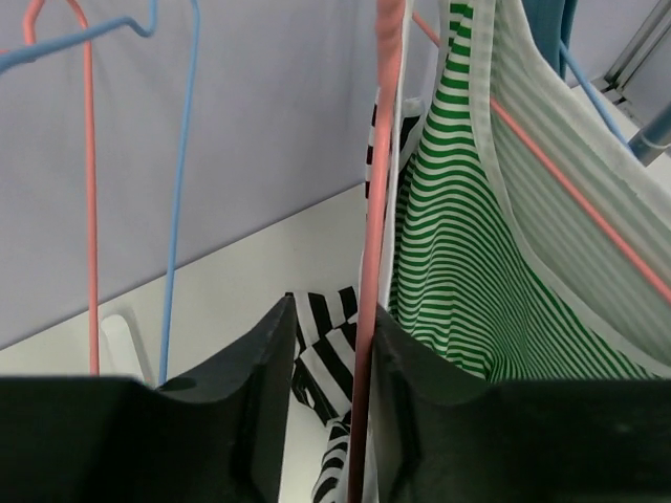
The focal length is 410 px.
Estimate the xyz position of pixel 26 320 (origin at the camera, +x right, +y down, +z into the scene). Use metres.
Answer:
(-0.374, 0.078, 0.487)

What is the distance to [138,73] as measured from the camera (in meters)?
0.303

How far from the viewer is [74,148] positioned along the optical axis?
0.328m

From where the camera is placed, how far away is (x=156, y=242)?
1.593ft

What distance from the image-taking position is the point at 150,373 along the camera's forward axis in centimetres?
49.3

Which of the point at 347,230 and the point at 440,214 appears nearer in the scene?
the point at 440,214

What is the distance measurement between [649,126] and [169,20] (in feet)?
1.166

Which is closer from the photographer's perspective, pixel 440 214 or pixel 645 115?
pixel 440 214

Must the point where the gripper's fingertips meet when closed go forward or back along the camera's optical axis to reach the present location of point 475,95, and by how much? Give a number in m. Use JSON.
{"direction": "forward", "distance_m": 0.091}

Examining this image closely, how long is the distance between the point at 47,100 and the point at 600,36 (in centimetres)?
68.1

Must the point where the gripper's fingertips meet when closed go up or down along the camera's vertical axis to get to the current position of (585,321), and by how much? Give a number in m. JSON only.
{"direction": "down", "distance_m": 0.022}

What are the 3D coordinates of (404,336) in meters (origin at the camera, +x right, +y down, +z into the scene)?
(0.017, 0.021, 0.103)

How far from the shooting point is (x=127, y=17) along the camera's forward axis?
0.267m

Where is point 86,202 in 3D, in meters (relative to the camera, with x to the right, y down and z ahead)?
(-0.236, -0.049, 0.381)

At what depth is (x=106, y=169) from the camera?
1.183 ft

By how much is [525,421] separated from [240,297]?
0.520 m

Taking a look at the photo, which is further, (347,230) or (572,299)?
(347,230)

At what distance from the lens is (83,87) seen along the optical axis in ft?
0.956

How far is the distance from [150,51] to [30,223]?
20.3cm

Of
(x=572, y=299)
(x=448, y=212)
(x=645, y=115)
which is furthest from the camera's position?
(x=645, y=115)

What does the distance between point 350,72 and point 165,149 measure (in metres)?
0.194

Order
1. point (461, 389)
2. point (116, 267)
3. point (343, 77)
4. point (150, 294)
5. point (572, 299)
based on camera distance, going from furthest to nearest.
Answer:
point (150, 294) → point (116, 267) → point (343, 77) → point (572, 299) → point (461, 389)

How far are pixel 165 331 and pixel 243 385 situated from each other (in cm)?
47.8

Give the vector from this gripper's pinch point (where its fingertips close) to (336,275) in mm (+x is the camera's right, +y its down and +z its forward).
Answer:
(1, 7, 390)

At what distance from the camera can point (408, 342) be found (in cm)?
10.0

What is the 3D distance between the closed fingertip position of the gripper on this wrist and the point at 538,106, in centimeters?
16.0

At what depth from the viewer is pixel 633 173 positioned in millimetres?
187
